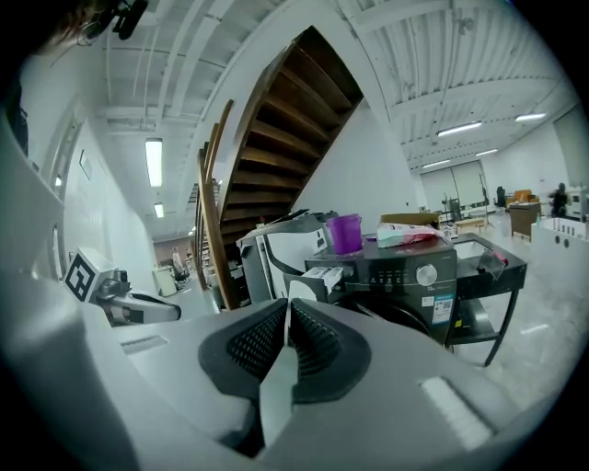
Taking depth into account, what's the distance between point x=371, y=225 and point x=370, y=288? Use m. Answer: 1.53 m
Taking depth into account, what's the distance between point x=232, y=261 and point x=404, y=193? Use m. Answer: 2.48 m
Taking depth into account, what's the distance between point x=263, y=281 and point x=348, y=216? Use m. Answer: 0.78 m
does the camera sit more than 1.2 m from point x=348, y=216 Answer: no
